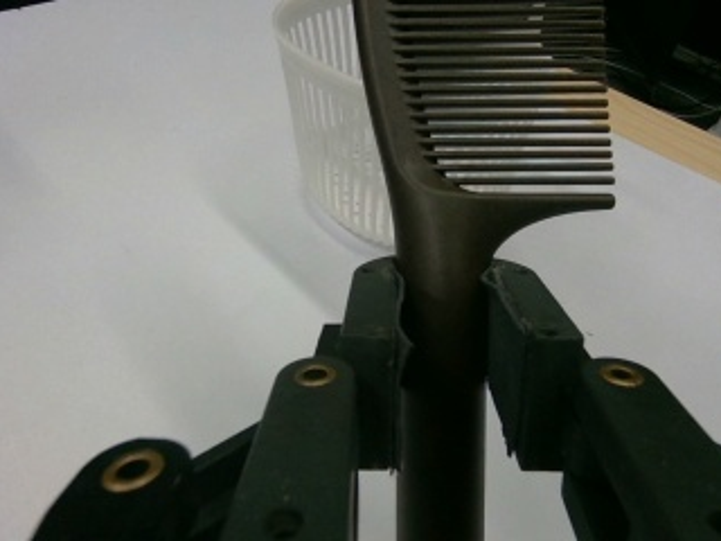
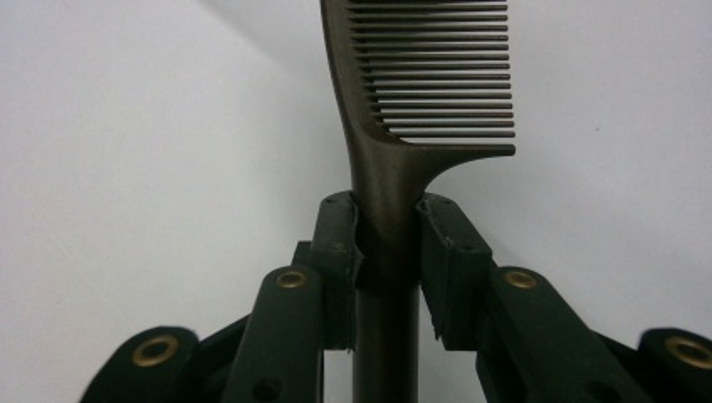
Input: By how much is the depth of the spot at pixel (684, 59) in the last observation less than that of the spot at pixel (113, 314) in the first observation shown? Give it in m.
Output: 0.067
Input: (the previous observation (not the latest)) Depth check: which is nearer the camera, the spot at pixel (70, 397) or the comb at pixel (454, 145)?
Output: comb at pixel (454, 145)
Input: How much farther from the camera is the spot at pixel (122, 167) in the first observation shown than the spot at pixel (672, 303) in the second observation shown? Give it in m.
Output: 0.174
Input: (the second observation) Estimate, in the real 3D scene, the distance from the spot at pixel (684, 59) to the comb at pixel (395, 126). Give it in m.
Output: 0.175
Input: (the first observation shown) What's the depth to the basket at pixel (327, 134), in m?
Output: 0.235
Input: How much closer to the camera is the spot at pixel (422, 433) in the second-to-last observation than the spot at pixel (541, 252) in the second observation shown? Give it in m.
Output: 0.055
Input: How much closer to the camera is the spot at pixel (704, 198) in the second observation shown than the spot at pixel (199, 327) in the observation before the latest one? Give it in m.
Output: 0.083
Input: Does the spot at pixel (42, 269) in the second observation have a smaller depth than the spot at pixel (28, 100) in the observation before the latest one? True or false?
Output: true
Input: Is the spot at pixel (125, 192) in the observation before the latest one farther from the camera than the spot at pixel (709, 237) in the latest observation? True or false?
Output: true
